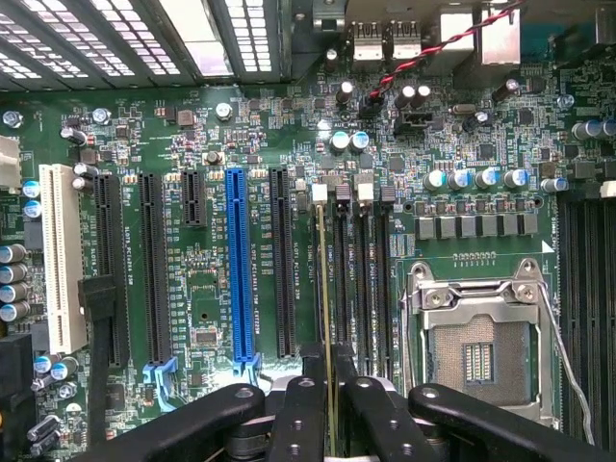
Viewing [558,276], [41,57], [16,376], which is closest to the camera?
[41,57]

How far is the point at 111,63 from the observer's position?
0.157 metres

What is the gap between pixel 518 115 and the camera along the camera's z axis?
0.190m

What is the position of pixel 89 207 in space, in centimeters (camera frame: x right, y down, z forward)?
(-10.6, -1.4, 18.3)

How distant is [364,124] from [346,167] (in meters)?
0.023

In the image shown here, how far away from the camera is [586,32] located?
0.171 meters

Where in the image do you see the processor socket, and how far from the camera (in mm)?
[476,351], 189 mm

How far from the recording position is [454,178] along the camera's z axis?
0.182 metres

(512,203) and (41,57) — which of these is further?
(512,203)

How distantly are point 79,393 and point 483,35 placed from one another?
0.820ft

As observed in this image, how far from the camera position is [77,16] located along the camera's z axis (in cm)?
12.3

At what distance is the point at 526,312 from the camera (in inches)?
7.34

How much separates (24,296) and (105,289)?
0.050 meters

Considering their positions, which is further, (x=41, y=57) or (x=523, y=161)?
(x=523, y=161)

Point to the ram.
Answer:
(324, 290)

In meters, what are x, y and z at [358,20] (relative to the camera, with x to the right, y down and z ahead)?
(0.023, -0.095, 0.166)

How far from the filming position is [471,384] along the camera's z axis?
0.189 metres

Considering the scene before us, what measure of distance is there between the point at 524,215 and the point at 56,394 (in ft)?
0.810

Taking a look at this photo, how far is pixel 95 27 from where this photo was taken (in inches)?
5.08
